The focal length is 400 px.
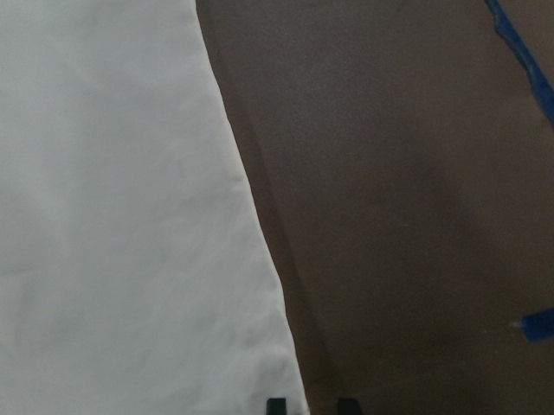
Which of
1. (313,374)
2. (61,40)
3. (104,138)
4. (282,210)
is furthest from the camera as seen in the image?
(61,40)

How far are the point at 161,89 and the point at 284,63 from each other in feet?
0.22

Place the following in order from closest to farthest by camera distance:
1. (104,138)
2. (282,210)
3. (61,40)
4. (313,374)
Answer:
(313,374) → (282,210) → (104,138) → (61,40)

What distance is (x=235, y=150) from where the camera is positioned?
19.8cm

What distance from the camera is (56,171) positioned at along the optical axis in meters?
0.20

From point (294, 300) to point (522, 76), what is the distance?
15.8 cm

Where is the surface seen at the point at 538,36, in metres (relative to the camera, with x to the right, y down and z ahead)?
(0.135, -0.088, 0.206)

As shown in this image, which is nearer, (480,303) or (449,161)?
(480,303)

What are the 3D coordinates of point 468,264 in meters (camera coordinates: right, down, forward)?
(0.082, 0.025, 0.172)

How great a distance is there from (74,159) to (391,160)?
16.0 centimetres

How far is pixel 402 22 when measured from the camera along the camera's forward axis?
21.7cm

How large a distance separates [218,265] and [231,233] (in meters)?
0.02

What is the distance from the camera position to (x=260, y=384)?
0.16 meters

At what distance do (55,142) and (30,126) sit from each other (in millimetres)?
20

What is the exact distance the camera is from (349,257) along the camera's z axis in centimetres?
17.7

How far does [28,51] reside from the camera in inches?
9.23

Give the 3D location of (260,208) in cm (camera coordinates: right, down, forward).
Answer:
(-0.8, 0.1, 18.9)

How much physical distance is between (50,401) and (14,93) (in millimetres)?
165

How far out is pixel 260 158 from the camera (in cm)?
19.8

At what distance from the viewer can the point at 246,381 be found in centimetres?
16.2

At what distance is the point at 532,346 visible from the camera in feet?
0.52

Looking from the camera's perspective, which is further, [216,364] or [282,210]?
[282,210]

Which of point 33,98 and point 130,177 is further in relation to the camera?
point 33,98
